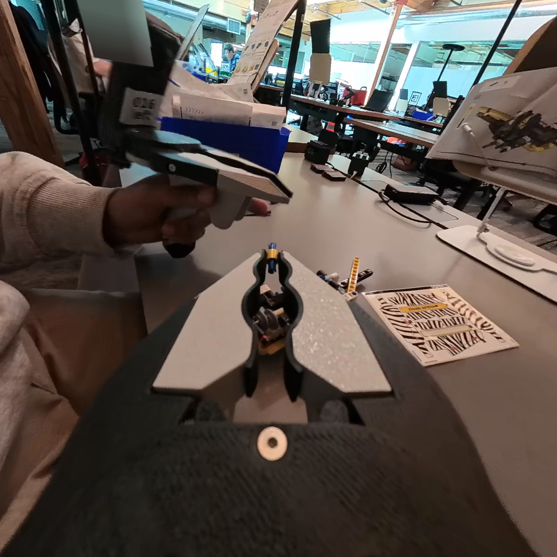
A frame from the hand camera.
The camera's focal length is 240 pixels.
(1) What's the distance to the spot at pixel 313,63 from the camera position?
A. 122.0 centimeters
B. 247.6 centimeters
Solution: B
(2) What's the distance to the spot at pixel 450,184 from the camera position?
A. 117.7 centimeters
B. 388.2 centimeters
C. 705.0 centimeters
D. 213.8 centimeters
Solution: D
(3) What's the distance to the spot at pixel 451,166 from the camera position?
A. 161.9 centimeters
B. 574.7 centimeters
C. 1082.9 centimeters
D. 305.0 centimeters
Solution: A
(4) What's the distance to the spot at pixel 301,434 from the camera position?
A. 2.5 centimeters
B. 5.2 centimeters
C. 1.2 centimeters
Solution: B
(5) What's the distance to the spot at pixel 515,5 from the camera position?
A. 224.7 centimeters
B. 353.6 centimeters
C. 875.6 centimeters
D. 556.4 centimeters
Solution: A
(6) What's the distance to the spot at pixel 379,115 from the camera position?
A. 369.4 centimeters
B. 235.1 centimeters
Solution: B
